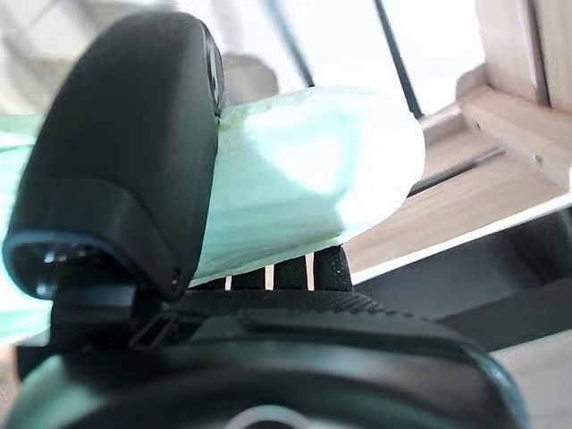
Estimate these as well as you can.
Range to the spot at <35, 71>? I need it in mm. 227 millimetres.
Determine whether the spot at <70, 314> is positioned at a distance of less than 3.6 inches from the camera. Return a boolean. True
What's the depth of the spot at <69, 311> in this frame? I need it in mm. 45 millimetres.
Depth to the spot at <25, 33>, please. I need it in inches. 8 inches.
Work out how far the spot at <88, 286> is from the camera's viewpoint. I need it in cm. 5 centimetres.
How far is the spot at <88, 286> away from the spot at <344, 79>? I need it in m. 0.23 metres.
